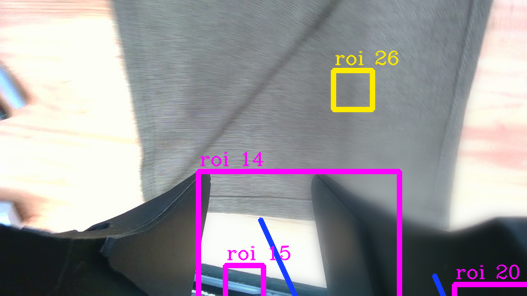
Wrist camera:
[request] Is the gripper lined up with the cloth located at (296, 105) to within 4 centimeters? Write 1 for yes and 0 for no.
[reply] 1
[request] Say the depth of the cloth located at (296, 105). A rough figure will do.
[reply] 20 centimeters
